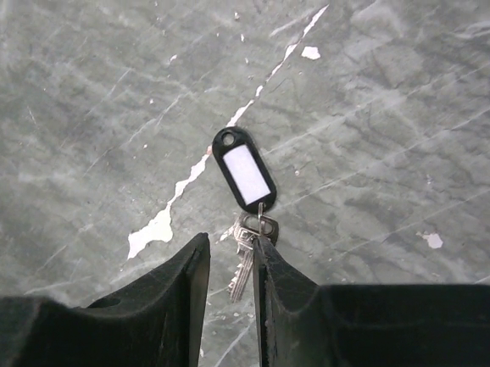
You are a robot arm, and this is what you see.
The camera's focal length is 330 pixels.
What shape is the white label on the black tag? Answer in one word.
Rectangle
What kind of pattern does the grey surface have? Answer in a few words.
Marble-like, with white veins and patches
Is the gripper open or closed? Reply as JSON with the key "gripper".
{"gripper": "open"}
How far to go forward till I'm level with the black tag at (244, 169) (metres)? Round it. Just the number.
0.04
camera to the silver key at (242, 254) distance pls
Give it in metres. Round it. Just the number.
0.18
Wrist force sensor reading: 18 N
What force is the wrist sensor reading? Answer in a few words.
18 N
